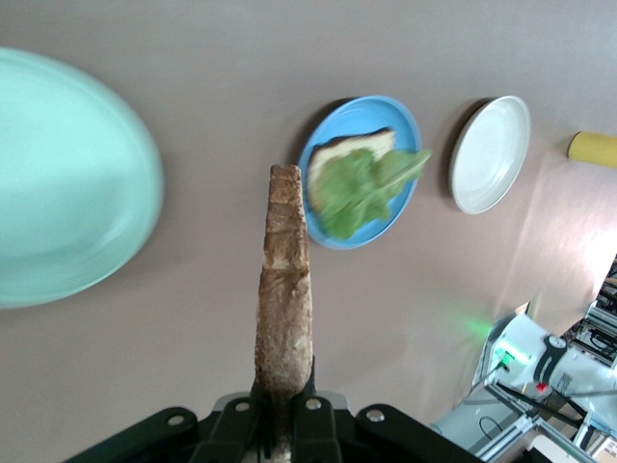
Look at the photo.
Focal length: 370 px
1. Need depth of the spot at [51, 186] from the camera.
31.1 cm
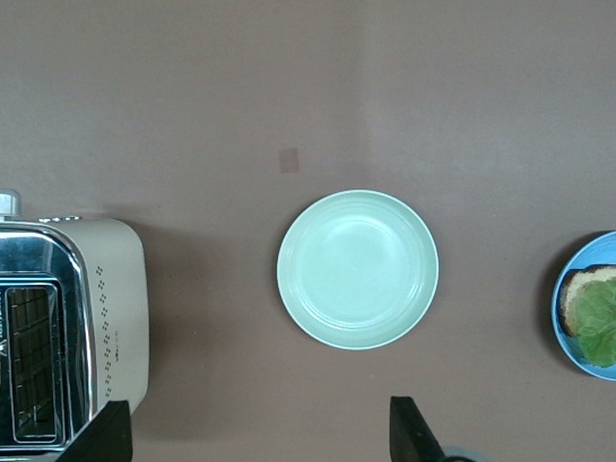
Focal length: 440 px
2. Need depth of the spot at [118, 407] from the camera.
13.8 cm
